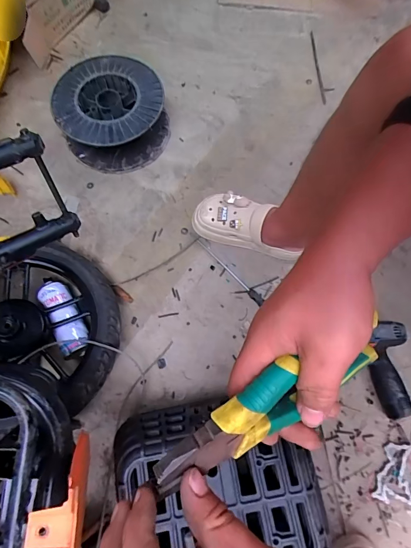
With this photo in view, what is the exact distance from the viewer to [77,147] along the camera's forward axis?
88.2 centimetres

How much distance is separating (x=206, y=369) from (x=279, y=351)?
0.549 m

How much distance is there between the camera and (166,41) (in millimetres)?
1039

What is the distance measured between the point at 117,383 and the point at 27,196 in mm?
519

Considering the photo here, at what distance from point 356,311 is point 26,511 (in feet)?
1.331

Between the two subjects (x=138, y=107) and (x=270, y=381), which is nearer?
(x=270, y=381)

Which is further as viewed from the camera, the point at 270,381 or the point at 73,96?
the point at 73,96

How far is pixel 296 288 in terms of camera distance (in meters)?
0.218

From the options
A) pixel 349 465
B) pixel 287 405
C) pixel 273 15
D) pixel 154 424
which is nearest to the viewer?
pixel 287 405

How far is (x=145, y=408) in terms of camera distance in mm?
722

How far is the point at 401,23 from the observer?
1418 mm

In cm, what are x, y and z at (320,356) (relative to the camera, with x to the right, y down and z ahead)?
(6.7, 4.8, 19.9)

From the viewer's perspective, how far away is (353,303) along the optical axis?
20.1 cm

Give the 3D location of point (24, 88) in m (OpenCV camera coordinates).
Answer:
(-0.519, -0.533, 0.986)

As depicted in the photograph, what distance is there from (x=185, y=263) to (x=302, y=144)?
1.588ft

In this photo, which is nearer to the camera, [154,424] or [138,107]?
[154,424]

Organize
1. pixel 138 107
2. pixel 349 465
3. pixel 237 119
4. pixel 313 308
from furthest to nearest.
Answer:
pixel 237 119 → pixel 138 107 → pixel 349 465 → pixel 313 308

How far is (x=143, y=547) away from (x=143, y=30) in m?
1.274

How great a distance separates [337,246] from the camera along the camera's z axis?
0.218 metres

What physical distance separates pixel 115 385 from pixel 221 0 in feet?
4.188

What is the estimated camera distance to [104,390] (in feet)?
2.383

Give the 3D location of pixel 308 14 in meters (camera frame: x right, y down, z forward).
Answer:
(0.378, -0.954, 1.262)

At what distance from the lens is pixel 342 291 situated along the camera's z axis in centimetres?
20.3
